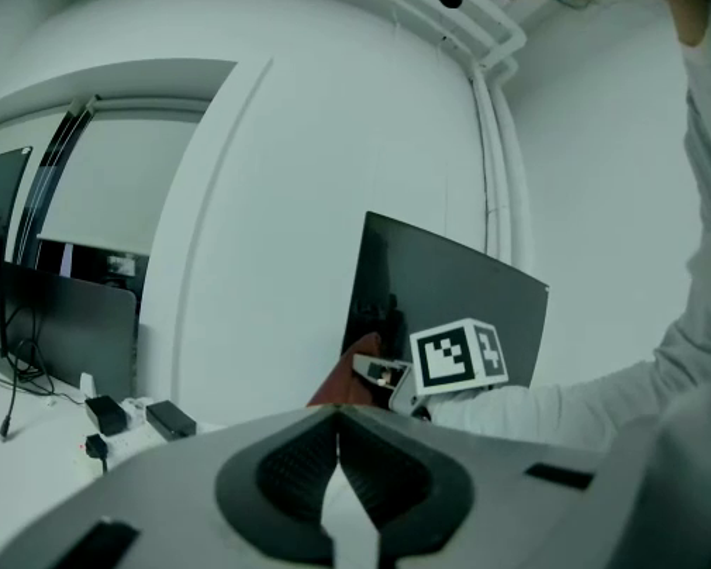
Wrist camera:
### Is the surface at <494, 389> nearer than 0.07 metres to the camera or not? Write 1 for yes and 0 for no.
0

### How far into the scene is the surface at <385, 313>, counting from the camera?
0.350 metres.

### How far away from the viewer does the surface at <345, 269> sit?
0.580 metres.

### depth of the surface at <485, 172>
0.881 metres.

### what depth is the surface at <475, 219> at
0.824 metres.

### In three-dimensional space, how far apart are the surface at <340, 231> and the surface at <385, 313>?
0.317 metres.

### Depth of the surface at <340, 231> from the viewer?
0.583 metres.

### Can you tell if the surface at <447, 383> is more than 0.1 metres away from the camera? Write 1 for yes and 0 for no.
1

